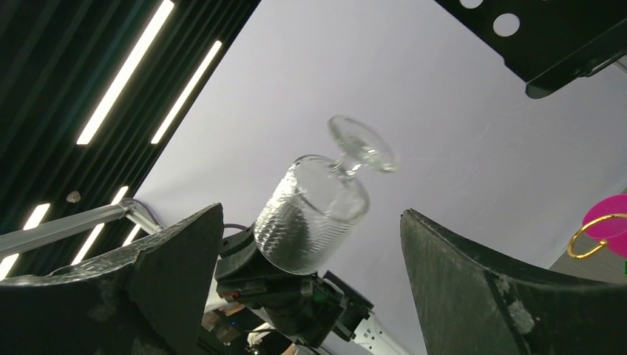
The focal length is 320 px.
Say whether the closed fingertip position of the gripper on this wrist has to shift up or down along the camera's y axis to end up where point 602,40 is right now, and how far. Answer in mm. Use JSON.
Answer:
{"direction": "up", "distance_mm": 130}

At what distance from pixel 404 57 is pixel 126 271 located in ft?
2.628

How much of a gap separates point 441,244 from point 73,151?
8.482 ft

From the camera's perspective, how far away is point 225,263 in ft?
1.039

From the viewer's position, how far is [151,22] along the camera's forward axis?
2168 millimetres

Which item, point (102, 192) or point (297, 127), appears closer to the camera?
point (297, 127)

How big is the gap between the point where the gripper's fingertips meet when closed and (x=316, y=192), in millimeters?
68

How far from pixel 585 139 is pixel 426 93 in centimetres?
39.6

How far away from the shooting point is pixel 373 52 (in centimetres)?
76.9

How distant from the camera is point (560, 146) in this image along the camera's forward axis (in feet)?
2.512

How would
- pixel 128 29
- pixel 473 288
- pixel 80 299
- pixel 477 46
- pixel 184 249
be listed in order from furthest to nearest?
pixel 128 29 > pixel 477 46 > pixel 184 249 > pixel 473 288 > pixel 80 299

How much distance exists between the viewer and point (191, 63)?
276.4 cm

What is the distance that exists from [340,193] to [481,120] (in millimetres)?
692

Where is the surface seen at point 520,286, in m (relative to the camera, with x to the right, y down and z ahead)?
(0.041, 0.022, 0.063)

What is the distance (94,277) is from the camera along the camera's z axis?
6.7 centimetres

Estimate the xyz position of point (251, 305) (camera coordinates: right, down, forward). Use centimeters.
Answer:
(-6.4, 12.8, 32.2)

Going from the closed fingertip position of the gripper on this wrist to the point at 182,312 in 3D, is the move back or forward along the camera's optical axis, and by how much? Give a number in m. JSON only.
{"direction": "back", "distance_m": 0.042}

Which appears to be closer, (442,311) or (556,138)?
(442,311)

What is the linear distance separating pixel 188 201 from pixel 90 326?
2.786 ft

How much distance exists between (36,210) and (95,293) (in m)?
2.664

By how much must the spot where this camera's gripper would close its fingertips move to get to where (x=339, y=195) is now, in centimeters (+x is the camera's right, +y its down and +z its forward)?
(1.9, -0.5, 6.9)

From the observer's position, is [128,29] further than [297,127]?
Yes

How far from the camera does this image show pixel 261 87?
800 mm

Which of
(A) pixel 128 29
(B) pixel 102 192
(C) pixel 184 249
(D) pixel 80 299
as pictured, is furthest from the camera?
(B) pixel 102 192

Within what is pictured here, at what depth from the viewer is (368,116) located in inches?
31.20

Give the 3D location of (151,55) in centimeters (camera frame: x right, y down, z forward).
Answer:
(-118.4, -89.0, 230.0)

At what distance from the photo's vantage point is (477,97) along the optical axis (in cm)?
76.6
